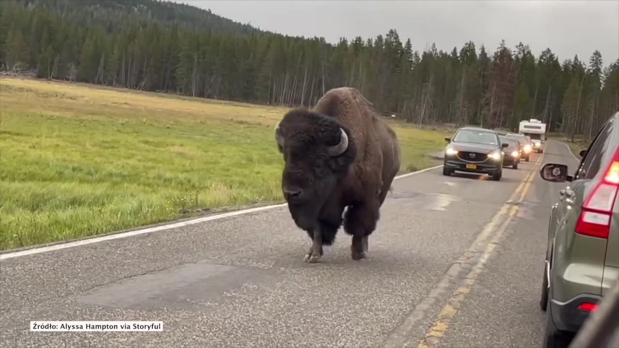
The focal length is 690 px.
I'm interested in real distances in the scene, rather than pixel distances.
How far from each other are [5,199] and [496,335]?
10.9 m

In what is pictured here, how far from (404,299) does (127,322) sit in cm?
253

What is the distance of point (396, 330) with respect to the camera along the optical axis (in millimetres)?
5363

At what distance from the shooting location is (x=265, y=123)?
221ft

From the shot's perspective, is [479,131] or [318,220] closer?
[318,220]

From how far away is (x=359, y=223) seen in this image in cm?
787

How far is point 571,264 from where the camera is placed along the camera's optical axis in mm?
4023

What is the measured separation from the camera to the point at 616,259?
3865 mm

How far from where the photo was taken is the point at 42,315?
518 cm

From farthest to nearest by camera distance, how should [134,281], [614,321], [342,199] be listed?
[342,199] → [134,281] → [614,321]

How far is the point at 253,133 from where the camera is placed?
5059 cm

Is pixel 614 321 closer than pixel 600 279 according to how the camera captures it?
Yes

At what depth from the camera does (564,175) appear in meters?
6.34

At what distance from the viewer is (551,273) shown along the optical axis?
4676 mm

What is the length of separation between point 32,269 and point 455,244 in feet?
18.4

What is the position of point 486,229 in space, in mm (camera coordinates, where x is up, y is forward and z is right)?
(-924, 11547, 2959)

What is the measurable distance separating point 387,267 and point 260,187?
982 centimetres

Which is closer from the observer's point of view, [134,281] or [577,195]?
[577,195]

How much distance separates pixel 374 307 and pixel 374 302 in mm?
181

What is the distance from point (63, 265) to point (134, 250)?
1133 mm

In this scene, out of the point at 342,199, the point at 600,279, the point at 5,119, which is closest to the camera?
the point at 600,279

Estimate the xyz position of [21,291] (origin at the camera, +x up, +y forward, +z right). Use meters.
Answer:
(-0.99, 5.84, -2.43)

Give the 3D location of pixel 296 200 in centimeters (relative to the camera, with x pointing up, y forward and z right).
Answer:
(-27, 693, -13)
